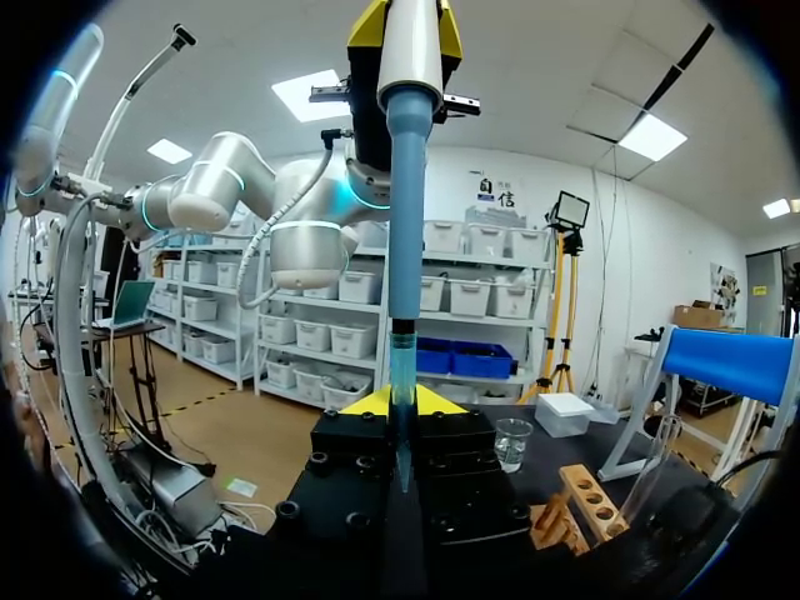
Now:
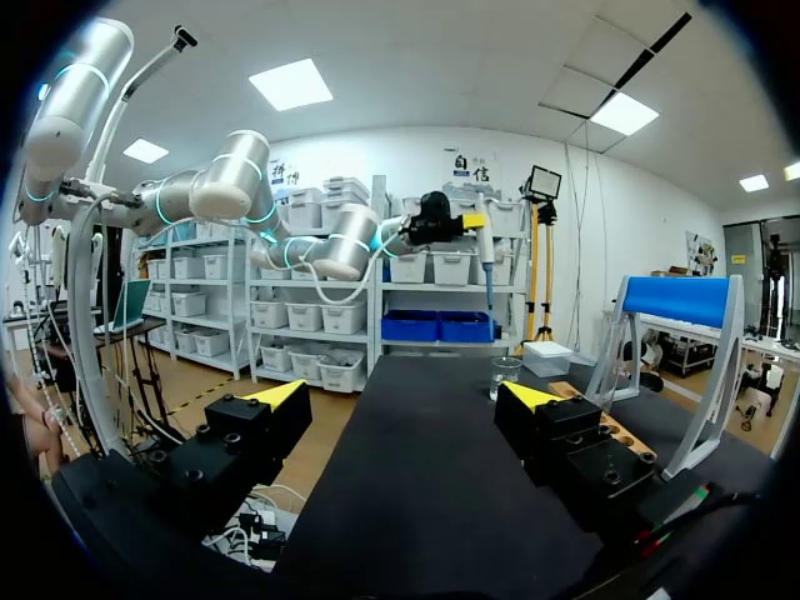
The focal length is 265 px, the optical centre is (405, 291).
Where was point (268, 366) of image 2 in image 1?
[271, 381]
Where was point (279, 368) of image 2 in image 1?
[282, 384]
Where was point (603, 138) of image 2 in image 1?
[631, 163]
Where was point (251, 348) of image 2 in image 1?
[257, 360]
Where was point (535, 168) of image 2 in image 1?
[562, 194]
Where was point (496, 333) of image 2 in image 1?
[512, 368]
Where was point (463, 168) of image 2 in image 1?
[488, 192]
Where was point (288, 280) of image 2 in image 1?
[299, 297]
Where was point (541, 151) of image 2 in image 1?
[569, 177]
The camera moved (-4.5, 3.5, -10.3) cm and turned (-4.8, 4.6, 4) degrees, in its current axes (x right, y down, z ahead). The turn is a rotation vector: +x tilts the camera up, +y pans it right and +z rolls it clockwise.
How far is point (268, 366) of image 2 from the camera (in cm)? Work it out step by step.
In image 1: (271, 381)
Lens distortion: too large to triangulate
Depth by eye: about 216.4 cm
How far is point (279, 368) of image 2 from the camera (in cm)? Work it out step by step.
In image 1: (282, 384)
Lens distortion: too large to triangulate
Depth by eye: about 212.4 cm
